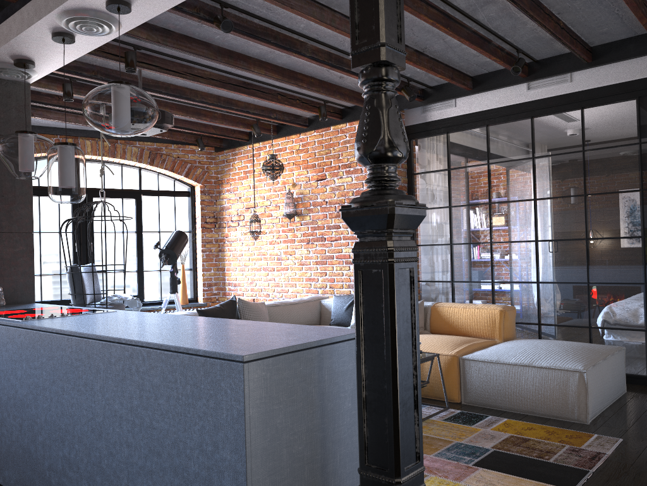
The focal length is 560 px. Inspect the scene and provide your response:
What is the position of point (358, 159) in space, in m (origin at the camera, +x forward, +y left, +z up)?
(1.69, -0.11, 0.26)

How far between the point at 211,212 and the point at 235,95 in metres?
2.42

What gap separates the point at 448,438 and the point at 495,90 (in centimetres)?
336

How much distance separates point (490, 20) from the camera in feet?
12.9

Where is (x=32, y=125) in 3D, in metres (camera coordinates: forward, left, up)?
(6.52, 3.38, 1.41)

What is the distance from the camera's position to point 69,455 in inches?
91.7

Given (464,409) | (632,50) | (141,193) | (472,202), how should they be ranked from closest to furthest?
(464,409) → (632,50) → (472,202) → (141,193)

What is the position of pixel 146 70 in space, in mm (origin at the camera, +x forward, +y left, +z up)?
(4397, 1386, 1380)

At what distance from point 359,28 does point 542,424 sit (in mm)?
2902

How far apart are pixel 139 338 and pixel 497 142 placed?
4.21 m

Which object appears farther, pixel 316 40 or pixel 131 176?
pixel 131 176

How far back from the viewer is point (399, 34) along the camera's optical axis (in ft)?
5.63

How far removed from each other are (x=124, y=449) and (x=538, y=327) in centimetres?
402

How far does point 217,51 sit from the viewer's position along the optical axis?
4235mm

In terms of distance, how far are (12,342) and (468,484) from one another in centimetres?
230

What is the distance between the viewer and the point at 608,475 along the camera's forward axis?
275 cm

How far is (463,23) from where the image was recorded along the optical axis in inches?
155

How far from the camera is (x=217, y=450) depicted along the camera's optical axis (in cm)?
169

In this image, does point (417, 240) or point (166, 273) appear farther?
point (166, 273)

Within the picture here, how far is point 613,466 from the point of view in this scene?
2.86 meters

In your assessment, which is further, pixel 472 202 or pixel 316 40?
pixel 472 202

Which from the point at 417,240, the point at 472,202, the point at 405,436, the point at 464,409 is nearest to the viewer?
the point at 405,436

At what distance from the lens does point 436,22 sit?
3651 millimetres
